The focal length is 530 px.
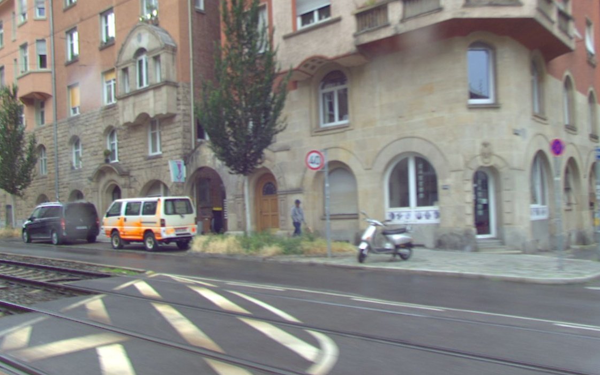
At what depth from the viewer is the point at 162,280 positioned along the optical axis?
10.3 metres

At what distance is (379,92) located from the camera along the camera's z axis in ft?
60.5

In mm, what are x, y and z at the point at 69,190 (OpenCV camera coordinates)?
(-14243, 217, 32758)

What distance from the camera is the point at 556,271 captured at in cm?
1095

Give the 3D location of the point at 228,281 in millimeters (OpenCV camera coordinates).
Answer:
(-1409, 1794, 10426)

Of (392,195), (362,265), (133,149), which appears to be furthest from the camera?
(133,149)

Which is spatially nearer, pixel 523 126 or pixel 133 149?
pixel 523 126

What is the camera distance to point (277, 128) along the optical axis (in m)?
17.5

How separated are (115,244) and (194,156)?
5954 millimetres

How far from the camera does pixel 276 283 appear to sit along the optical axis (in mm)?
10056

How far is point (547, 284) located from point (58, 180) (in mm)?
30988

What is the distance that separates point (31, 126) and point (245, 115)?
25287 millimetres

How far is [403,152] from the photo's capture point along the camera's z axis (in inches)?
715

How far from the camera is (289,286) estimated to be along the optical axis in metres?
9.69

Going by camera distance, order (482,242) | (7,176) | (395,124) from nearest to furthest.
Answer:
1. (482,242)
2. (395,124)
3. (7,176)

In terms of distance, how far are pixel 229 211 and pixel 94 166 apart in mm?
11837

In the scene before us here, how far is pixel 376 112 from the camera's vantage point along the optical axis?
1856 centimetres

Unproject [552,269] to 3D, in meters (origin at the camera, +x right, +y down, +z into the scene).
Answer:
(5.16, 1.64, 10.97)

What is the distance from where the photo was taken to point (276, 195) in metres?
22.4

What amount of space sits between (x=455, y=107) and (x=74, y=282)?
39.0 ft

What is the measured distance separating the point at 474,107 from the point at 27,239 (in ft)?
70.1

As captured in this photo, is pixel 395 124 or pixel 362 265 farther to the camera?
pixel 395 124

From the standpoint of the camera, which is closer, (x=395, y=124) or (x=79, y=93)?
(x=395, y=124)
